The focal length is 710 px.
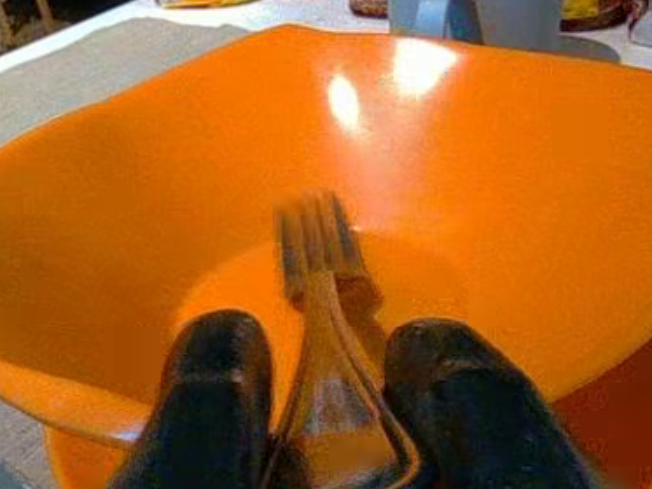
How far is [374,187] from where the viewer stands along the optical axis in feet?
0.759

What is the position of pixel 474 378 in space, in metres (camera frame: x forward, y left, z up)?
(0.080, -0.017, -0.015)

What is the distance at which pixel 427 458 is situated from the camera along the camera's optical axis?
8.2cm

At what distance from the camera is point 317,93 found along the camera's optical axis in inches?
9.51

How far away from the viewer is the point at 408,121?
0.230m

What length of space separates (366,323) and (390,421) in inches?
4.21

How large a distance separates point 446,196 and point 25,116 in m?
0.299

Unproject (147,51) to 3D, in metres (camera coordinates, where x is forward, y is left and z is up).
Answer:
(0.489, 0.123, 0.133)

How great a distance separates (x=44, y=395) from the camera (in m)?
0.125

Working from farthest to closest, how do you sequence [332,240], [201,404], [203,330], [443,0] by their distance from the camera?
[443,0], [332,240], [203,330], [201,404]

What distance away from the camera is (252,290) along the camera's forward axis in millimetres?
217

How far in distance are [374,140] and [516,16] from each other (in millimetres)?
108

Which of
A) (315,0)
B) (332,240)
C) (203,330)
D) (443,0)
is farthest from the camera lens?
(315,0)

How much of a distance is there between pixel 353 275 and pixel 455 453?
0.138m

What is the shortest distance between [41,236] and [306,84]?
0.101m

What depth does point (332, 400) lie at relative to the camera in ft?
0.328

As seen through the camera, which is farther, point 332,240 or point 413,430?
point 332,240

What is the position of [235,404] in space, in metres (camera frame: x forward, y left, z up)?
(0.075, 0.010, -0.017)

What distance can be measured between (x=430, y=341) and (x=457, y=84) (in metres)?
0.147

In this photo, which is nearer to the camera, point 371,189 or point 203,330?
point 203,330

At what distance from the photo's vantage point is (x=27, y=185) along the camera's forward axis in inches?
7.97

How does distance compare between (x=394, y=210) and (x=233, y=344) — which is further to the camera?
(x=394, y=210)

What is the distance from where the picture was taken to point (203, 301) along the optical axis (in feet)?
0.708
